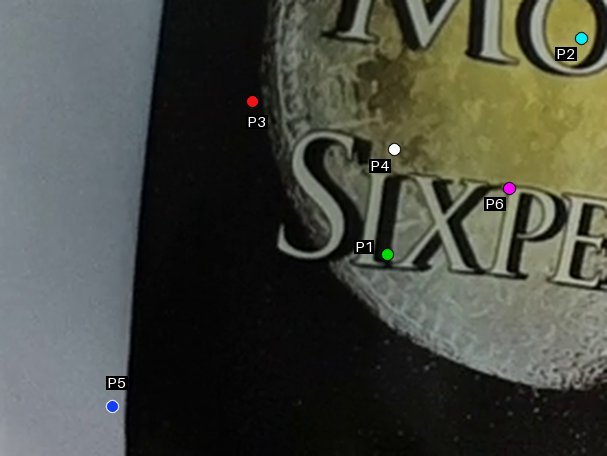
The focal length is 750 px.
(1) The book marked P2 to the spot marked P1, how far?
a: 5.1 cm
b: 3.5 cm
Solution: b
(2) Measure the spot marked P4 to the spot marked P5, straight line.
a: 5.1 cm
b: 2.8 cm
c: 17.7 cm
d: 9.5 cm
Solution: a
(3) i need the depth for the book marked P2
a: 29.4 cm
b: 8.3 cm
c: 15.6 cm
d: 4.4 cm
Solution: b
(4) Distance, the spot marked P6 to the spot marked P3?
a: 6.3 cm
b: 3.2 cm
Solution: b
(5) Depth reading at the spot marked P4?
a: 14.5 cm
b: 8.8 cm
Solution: b
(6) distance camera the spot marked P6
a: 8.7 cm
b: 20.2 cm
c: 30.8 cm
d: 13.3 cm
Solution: a
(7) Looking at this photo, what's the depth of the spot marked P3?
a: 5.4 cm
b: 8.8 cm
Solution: b
